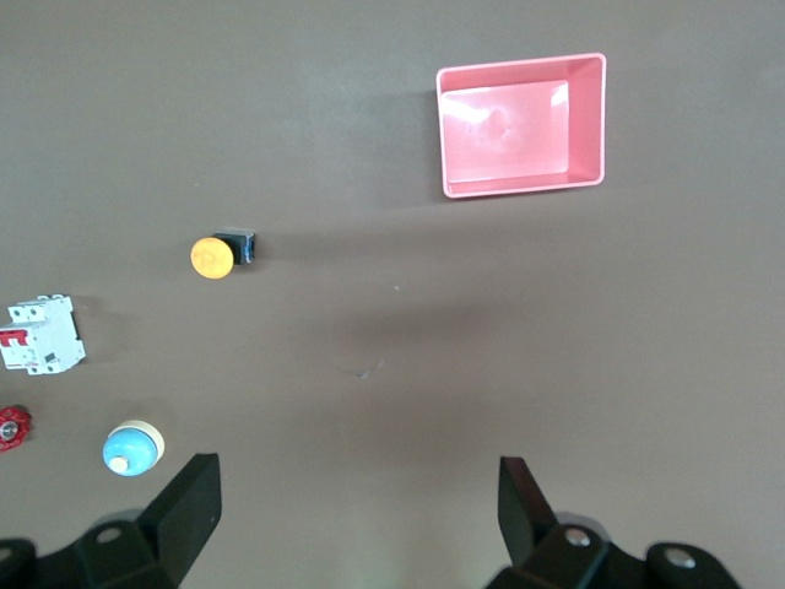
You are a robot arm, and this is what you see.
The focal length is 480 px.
### Figure out whether the yellow button lies left or right of the hand.
Left.

### Relative to where the hand is now, is the pink tray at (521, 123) left or right?
Right.

### Ignoring left-right and up-down, how far ahead of the fingers along the gripper's pointing direction is the pink tray, in centimetres?
~33.5 cm.

### How far should I advance the hand so its fingertips are level with the yellow button, in centimetres?
~28.1 cm.

### up or down, end-effector frame, gripper line to the yellow button, how far
(Unit: centimetres)
6.6 cm up.

